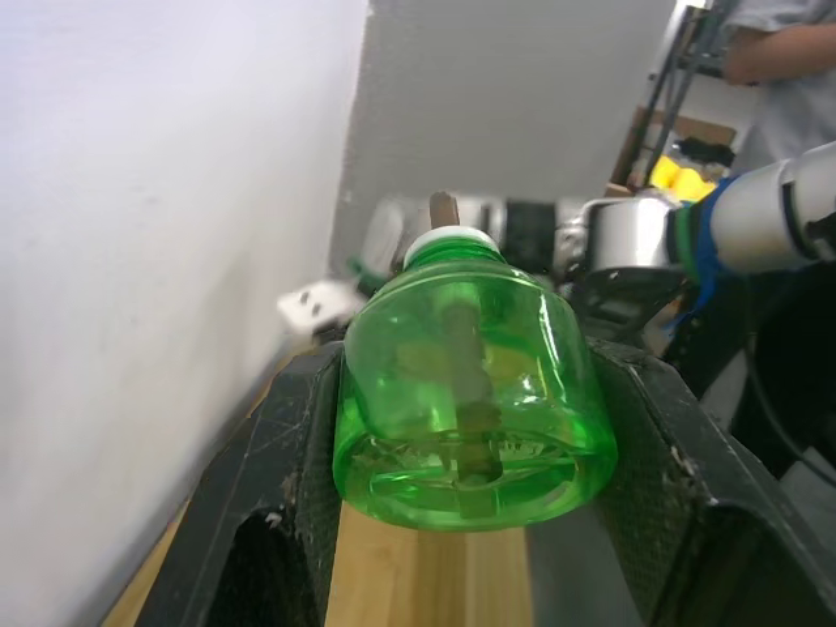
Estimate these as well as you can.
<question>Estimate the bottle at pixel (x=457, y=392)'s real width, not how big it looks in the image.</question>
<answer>4.0 centimeters.</answer>
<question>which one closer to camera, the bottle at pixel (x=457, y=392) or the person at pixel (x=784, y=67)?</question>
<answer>The bottle.</answer>
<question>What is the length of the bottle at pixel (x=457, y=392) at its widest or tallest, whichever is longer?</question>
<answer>5.8 centimeters.</answer>
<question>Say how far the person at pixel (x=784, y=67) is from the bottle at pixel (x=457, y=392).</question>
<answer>113.4 centimeters.</answer>
